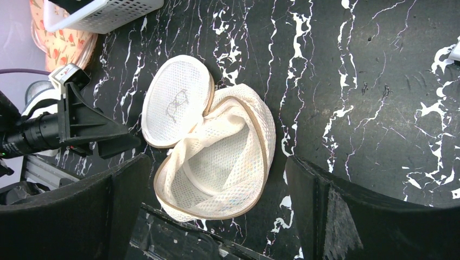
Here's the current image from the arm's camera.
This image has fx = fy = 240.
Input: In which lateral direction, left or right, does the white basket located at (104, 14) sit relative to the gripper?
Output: left
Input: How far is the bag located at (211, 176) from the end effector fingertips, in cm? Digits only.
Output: 20.2
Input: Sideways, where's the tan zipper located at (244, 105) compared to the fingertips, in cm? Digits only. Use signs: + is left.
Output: -2.5
